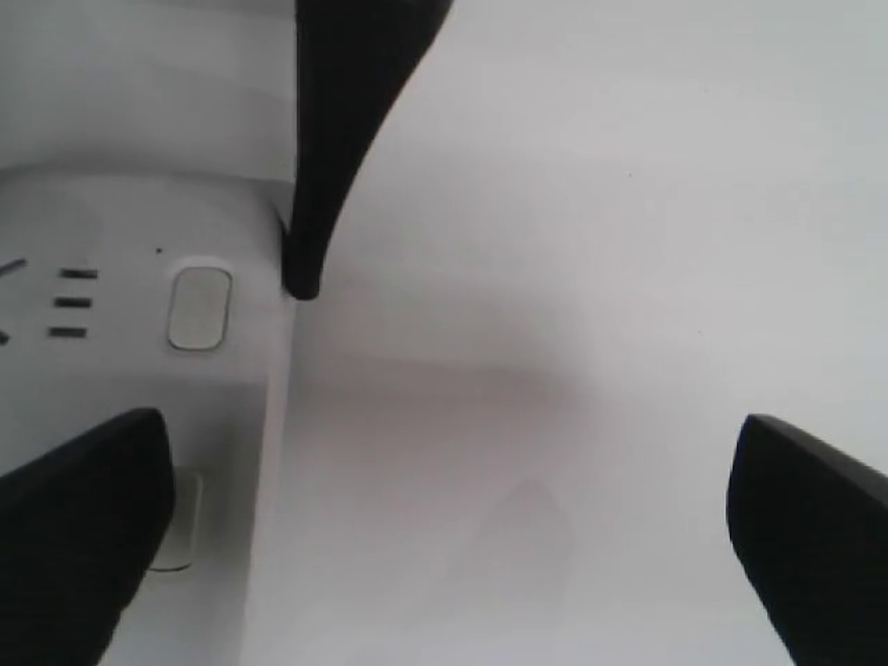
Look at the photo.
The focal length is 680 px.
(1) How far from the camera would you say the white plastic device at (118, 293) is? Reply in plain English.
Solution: Somewhere near 14.1 cm.
